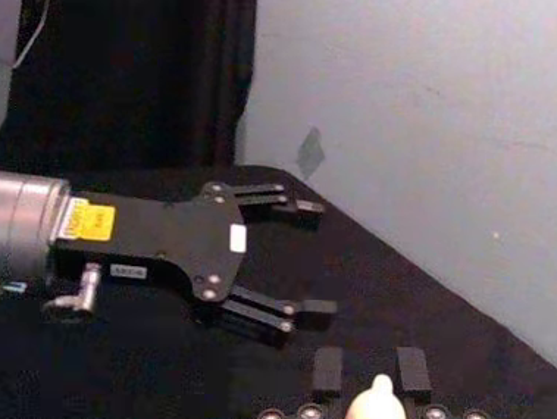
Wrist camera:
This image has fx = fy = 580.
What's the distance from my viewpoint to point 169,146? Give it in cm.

98.9 cm.

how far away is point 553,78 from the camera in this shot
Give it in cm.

44.9 cm.

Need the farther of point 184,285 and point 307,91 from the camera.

Point 307,91.

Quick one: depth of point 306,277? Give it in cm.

57.6 cm.

